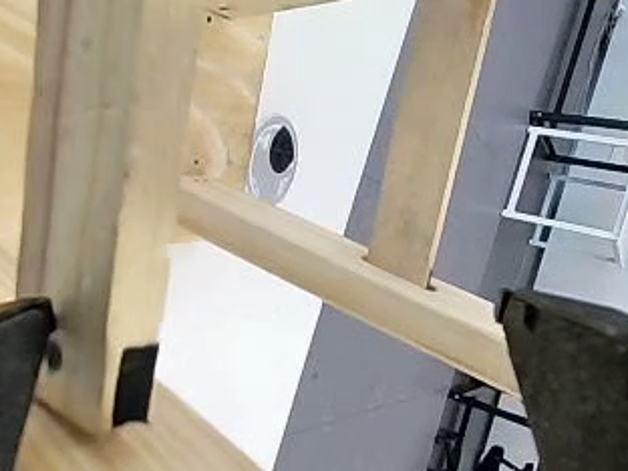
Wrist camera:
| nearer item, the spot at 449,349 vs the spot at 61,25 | The spot at 61,25. |
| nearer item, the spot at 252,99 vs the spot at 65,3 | The spot at 65,3. |
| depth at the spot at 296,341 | 0.434 m. |
